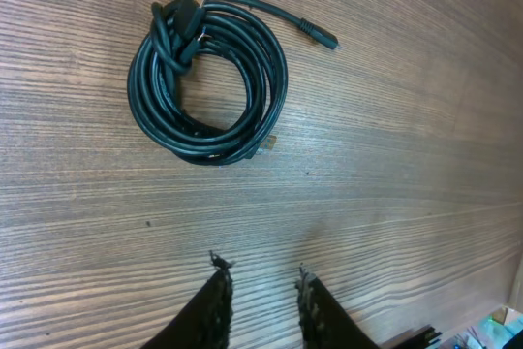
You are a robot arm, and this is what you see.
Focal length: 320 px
In the camera view, does sliding the small plug near (320,34) away from the black plug near (195,17) mean moving it right or left? right
Turned a quarter turn counterclockwise, would the black plug near (195,17) sit above the small plug near (320,34) in the picture? no
